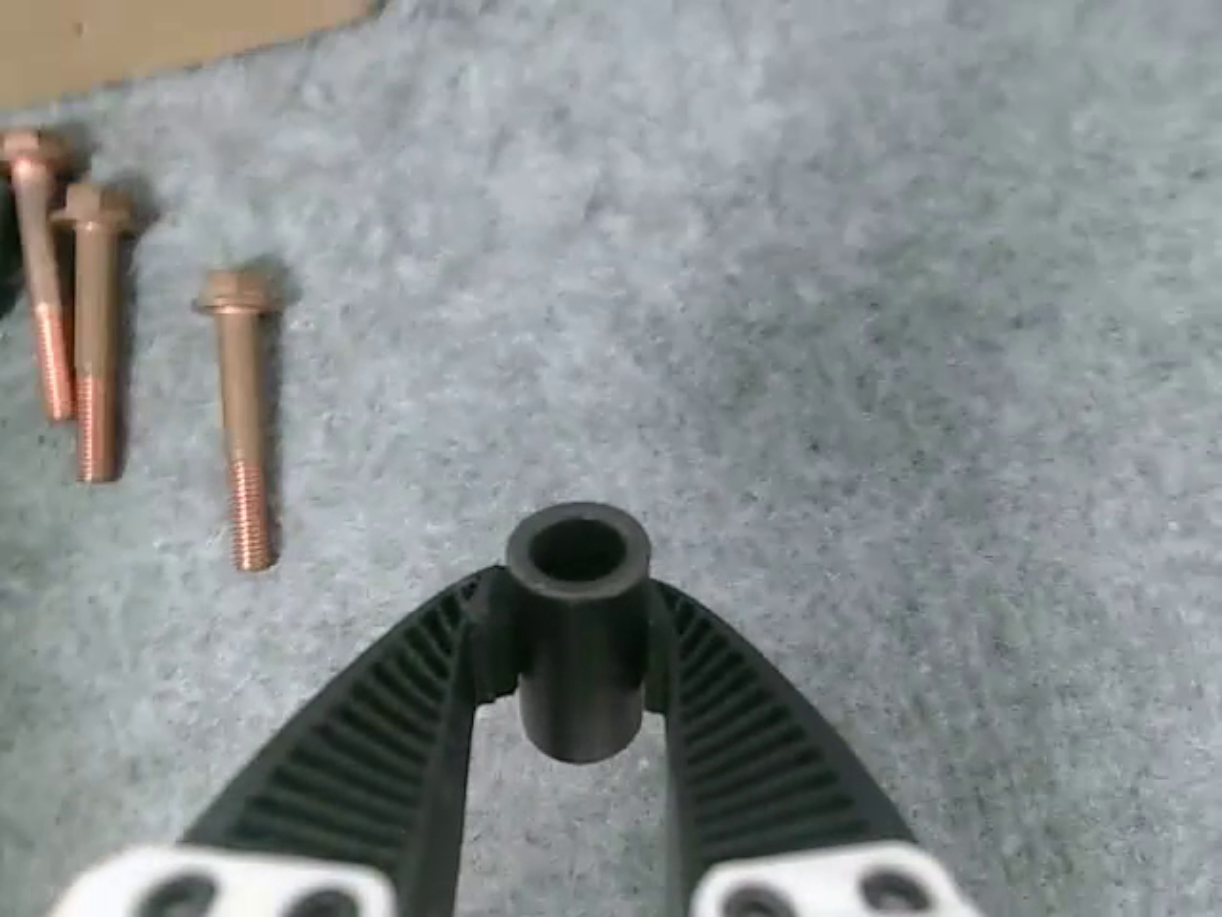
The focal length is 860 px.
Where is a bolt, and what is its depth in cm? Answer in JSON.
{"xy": [235, 297], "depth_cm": 21.3}
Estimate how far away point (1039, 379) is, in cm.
21.0
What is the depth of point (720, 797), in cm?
8.8
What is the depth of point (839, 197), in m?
0.22
